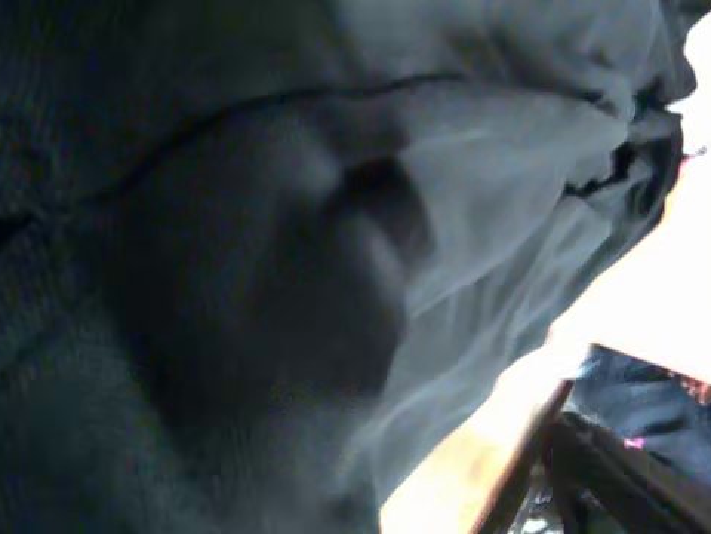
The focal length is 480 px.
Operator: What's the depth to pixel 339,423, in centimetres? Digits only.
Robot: 9.0
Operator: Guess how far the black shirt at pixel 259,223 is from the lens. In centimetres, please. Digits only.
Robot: 6.9
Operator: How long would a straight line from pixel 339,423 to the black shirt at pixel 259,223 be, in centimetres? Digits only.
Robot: 4.2
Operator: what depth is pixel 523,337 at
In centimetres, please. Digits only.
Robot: 27.5
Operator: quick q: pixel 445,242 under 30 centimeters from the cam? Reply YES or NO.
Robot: YES
